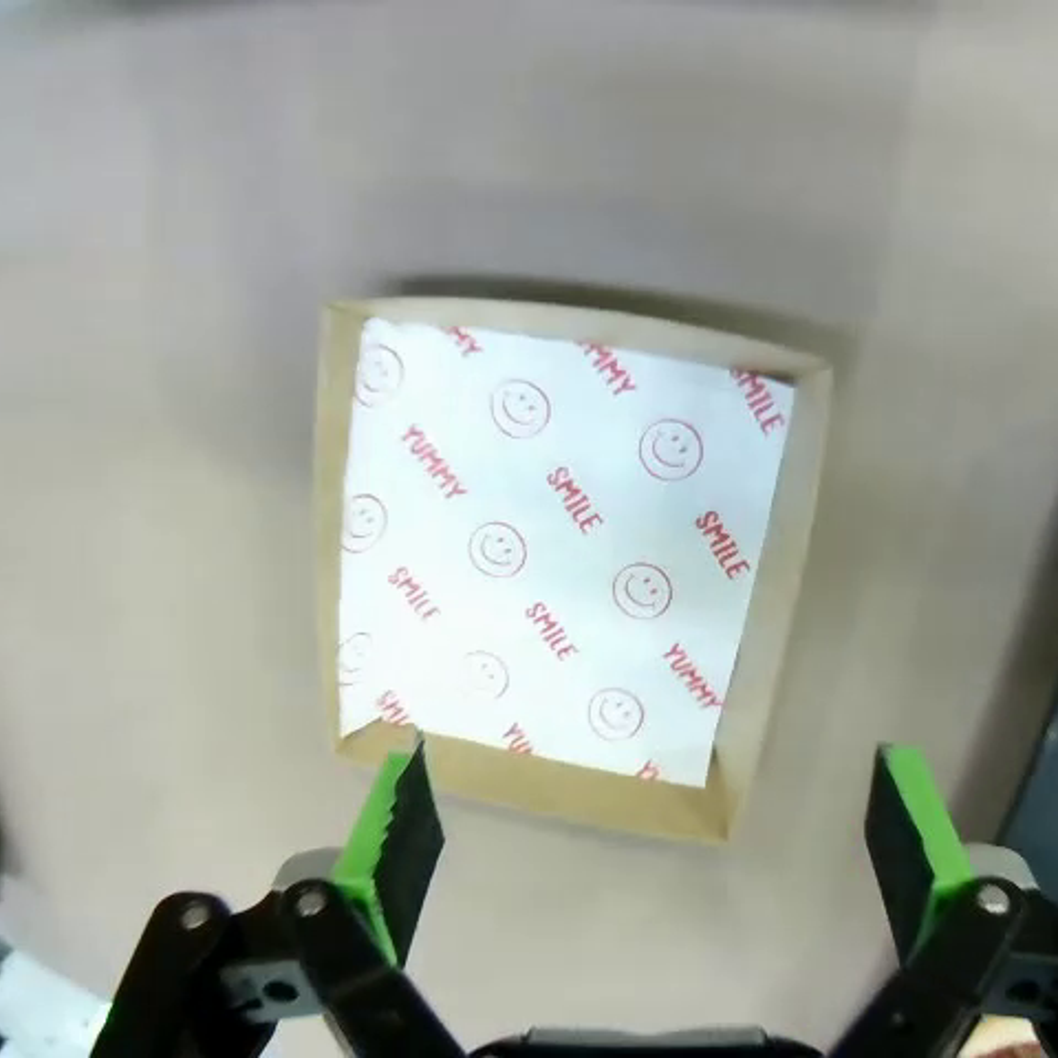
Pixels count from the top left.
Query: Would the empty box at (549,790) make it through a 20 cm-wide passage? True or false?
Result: true
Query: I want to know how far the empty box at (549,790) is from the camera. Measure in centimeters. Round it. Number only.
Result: 24
